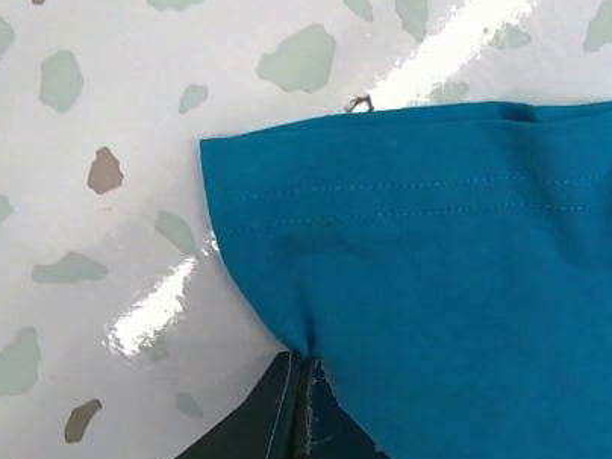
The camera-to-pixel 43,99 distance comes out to 14.7 centimeters.
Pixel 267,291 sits 15.0 centimeters from the camera.
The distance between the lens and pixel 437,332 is 15.2 centimeters.
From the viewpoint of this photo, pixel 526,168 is 14.6 centimeters away.
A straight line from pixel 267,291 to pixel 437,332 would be 4.5 centimeters long.
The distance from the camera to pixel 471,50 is 14.7 centimeters.
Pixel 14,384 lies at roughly 15.3 centimeters from the camera.
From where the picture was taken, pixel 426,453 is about 15.7 centimeters away.
